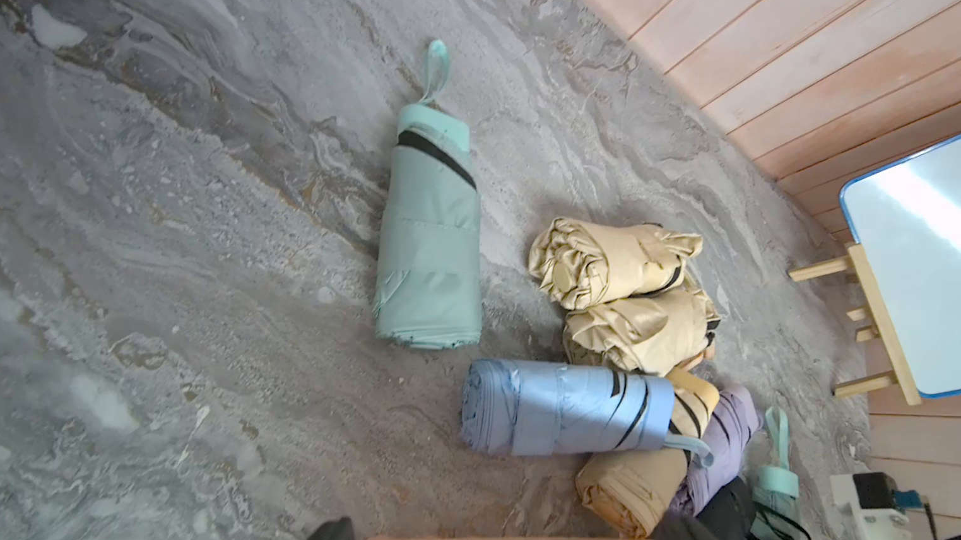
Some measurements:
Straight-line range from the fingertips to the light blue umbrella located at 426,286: 17.9 cm.
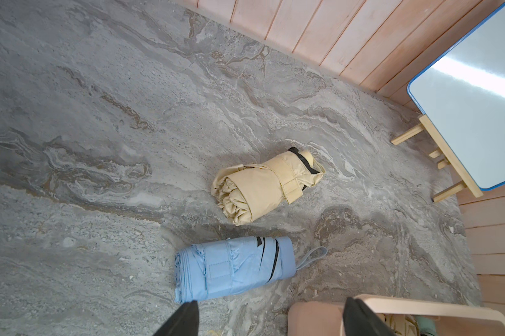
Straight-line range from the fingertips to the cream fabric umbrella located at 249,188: 17.0 cm.
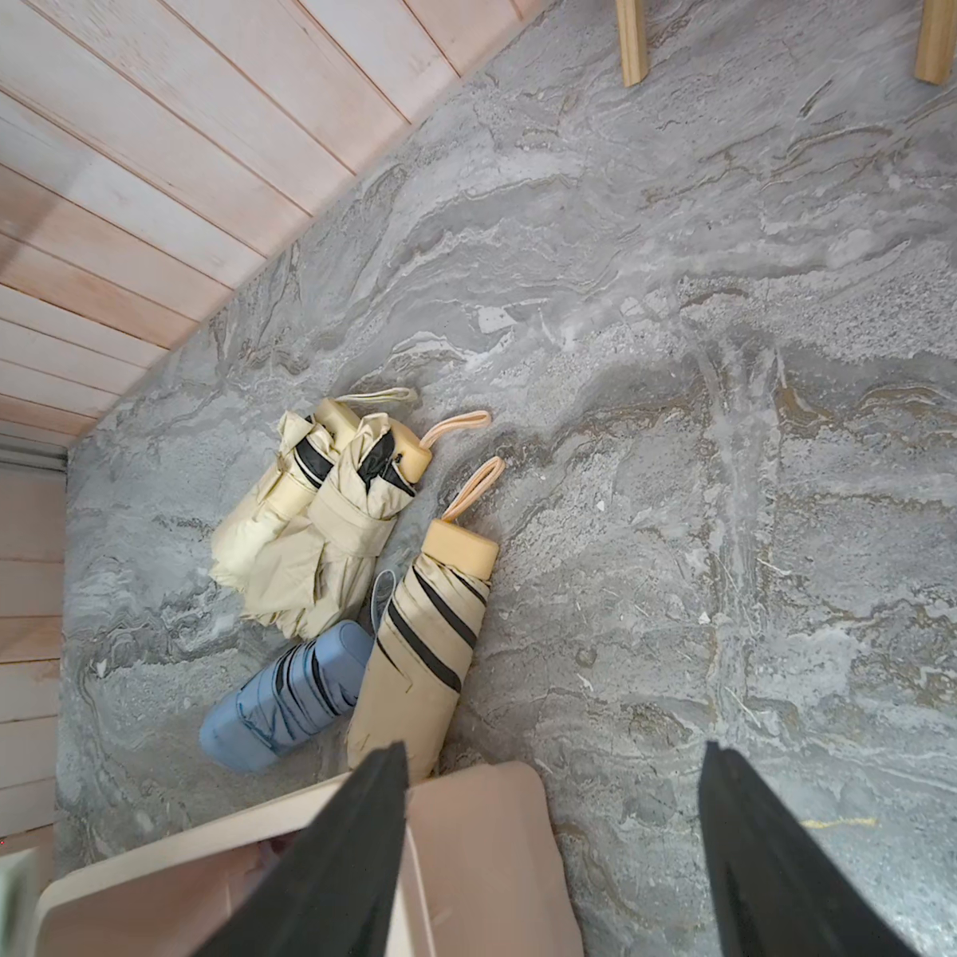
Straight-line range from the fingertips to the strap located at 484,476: 29.6 cm.
